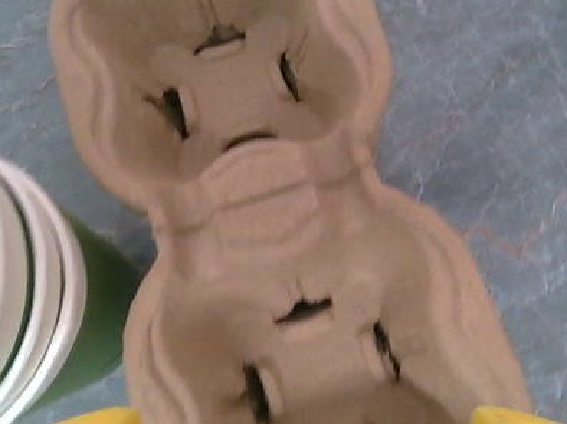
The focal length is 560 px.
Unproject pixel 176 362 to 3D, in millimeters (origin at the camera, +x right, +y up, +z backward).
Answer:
(-31, -44, -164)

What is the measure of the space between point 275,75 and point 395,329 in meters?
0.108

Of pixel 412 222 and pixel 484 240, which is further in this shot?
pixel 484 240

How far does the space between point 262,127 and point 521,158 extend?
13.0 cm

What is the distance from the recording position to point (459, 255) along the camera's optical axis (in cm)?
16.0

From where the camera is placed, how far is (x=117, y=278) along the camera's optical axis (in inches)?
8.23

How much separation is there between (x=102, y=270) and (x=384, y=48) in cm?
12.0

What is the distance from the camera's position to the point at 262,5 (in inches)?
8.77

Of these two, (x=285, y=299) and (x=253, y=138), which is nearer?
(x=285, y=299)

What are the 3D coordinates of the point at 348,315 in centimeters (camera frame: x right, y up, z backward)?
(2.3, -3.6, -19.7)

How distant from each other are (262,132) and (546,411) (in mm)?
170

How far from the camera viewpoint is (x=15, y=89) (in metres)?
0.292

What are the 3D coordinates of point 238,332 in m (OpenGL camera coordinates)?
(-0.016, -0.042, -0.195)

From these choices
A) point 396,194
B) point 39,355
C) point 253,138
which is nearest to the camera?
point 39,355

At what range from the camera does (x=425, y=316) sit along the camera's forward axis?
162mm

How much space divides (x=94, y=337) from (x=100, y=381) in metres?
0.083

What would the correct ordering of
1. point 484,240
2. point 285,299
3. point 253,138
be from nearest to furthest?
point 285,299
point 253,138
point 484,240

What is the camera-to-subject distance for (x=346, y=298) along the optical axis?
19.8 cm

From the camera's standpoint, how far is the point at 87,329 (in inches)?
7.00

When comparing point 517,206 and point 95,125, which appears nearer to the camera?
point 95,125

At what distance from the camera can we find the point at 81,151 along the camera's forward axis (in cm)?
17.9

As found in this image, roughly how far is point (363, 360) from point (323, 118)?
88mm

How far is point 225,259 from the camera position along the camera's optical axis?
0.561 ft
